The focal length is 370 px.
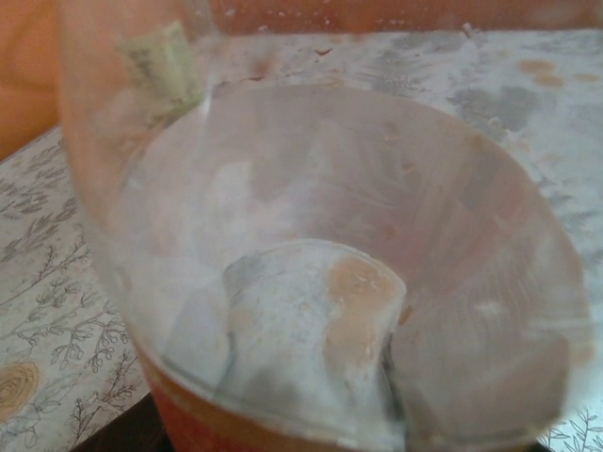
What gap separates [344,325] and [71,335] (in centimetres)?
17.5

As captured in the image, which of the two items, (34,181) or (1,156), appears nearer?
(34,181)

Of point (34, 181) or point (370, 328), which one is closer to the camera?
point (370, 328)

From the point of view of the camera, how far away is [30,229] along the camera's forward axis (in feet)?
1.061

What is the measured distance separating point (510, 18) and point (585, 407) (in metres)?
0.530

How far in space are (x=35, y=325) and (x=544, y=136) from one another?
42.4 centimetres

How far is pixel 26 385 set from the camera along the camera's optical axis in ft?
0.699

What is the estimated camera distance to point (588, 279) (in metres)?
0.217

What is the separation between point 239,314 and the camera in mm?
224

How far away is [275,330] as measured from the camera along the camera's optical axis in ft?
0.706

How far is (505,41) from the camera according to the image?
1.569 feet

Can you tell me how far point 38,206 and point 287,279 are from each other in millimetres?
270

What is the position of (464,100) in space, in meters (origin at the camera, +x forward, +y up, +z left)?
(0.381, 0.131, -0.170)

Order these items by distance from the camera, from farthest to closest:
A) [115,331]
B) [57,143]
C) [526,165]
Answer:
[57,143] > [526,165] > [115,331]

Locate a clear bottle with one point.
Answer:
[311,188]

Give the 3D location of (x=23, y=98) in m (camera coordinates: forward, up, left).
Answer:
(0.480, 0.168, 0.369)

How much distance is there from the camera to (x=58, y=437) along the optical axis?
189 millimetres

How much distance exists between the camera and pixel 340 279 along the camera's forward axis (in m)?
0.240
